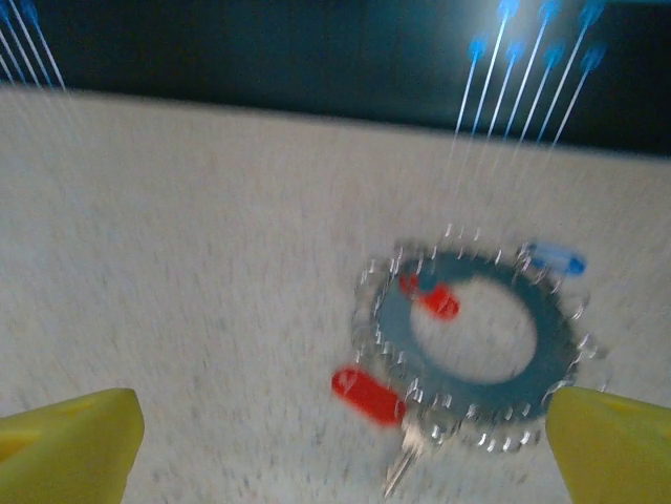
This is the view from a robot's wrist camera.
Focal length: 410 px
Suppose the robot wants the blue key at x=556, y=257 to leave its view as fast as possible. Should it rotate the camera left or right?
left
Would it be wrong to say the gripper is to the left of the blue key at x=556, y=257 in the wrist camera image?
no
